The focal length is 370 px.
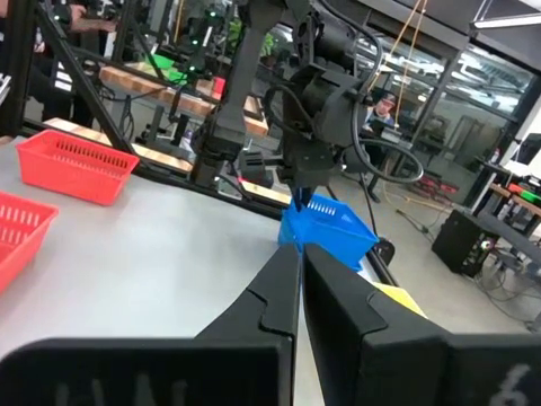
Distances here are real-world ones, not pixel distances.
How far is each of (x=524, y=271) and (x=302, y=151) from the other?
12.078 feet

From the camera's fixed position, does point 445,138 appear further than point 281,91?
Yes

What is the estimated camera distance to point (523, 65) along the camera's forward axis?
4.250 meters

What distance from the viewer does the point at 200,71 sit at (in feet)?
5.984

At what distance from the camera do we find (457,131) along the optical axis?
452.3 centimetres

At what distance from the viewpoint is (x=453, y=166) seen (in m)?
4.649

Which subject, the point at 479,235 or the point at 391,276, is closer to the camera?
the point at 391,276

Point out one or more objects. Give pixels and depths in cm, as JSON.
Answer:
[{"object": "blue basket", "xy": [327, 232], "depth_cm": 58.9}]

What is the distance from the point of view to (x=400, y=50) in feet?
13.787

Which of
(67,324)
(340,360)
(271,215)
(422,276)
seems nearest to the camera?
(340,360)

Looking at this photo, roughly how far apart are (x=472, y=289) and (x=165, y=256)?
3.251m

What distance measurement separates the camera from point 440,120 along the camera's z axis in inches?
176.76

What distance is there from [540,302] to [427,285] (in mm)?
1325

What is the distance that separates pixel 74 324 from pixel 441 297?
111.58 inches

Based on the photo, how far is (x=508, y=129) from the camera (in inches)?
174.71

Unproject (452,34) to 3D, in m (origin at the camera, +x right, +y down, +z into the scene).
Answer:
(2.063, -1.910, 4.118)

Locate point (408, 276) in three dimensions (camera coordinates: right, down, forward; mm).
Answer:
(1055, 564, 2807)

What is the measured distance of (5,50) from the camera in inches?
23.53
